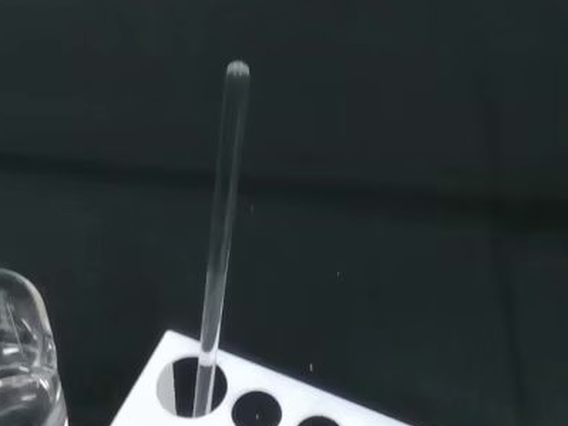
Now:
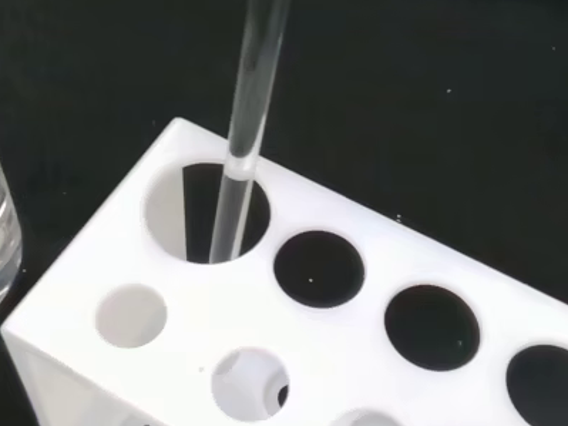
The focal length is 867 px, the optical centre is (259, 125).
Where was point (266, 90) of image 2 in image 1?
[218, 319]
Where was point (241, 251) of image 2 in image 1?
[211, 408]
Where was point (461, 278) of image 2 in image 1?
[334, 410]
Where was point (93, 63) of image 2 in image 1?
[98, 277]
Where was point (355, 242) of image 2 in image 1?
[275, 396]
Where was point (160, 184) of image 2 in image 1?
[162, 373]
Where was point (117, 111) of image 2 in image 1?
[119, 311]
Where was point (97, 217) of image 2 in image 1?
[130, 397]
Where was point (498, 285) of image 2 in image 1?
[354, 412]
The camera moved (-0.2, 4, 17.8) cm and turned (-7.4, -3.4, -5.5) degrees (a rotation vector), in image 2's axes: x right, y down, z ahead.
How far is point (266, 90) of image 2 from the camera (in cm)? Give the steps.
In image 1: (218, 319)
Lens distortion: small
Without the rotation = (218, 319) rotated by (7.4, 3.4, 5.5) degrees = (257, 202)
Parallax in y = 202 − 90 = 112 px
Pixels from centre = 202 − 125 = 77 px
Depth = (focal length × move down − pixels from centre × move ahead) / parallax = (867 × 4 − 77 × 17.8) / 112 = (3468 − 1370.6) / 112 = 2097.4 / 112 = 18.7 cm
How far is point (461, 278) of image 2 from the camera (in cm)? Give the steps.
In image 1: (334, 410)
Lens distortion: small
Without the rotation = (334, 410) rotated by (7.4, 3.4, 5.5) degrees = (361, 300)
Parallax in x = 361 − 461 = -100 px
Pixels from centre = 361 − 259 = 102 px
Depth = (focal length × move right − pixels from centre × move ahead) / parallax = (867 × (-0.2) − 102 × 17.8) / (-100) = (-173.4 − 1815.6) / (-100) = -1989 / (-100) = 19.9 cm
